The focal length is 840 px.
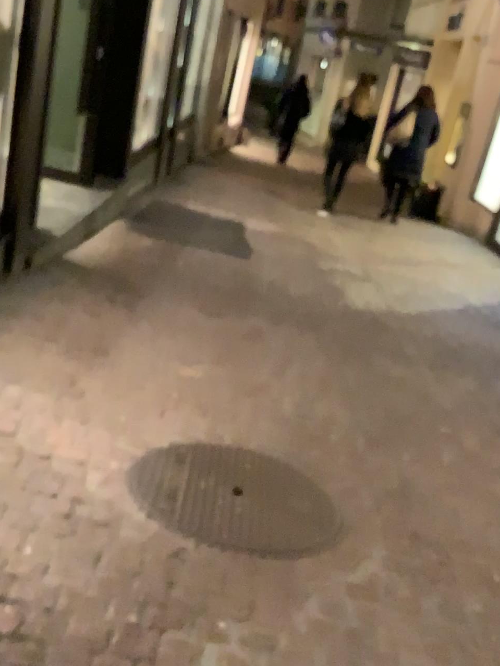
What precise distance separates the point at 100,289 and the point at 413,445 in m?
2.02

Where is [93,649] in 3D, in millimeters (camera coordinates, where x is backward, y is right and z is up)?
(-1808, -339, -683)

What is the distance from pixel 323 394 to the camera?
12.6ft

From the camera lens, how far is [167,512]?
8.15 feet

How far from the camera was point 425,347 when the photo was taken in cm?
496

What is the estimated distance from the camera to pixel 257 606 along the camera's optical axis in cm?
211

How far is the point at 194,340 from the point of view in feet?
13.8

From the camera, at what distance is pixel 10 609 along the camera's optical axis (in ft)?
6.14

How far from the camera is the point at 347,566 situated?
240 cm

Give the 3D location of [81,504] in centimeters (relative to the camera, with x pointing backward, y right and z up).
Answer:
(-240, -48, -49)

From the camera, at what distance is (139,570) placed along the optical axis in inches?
84.4

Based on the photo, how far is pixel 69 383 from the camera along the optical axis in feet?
10.7

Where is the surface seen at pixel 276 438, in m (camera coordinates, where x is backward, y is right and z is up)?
(-3.25, 0.10, -0.41)
